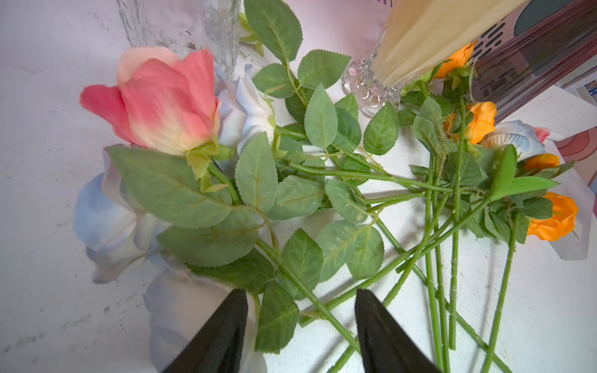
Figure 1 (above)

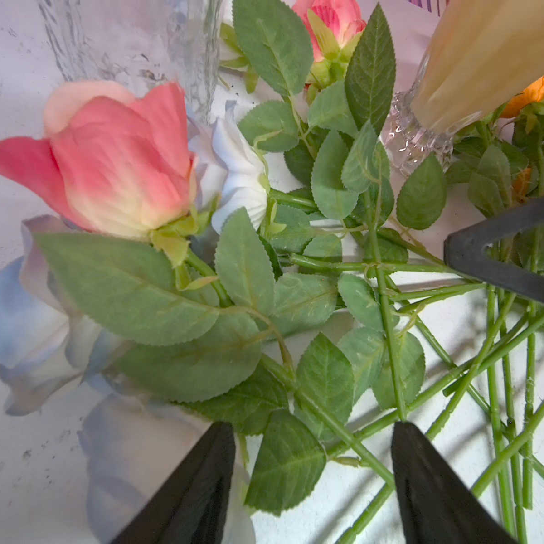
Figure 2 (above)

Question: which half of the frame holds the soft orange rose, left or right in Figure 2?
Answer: Left.

